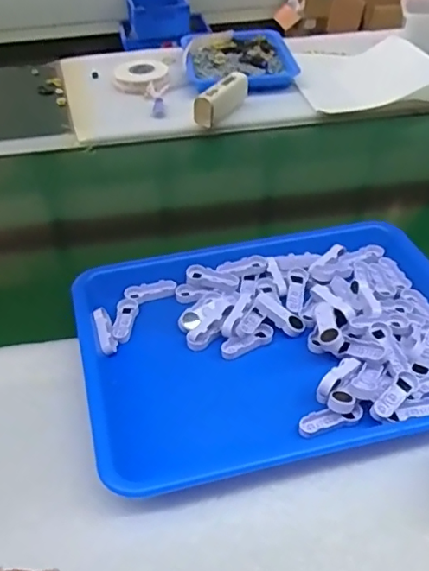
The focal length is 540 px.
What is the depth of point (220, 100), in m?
0.769
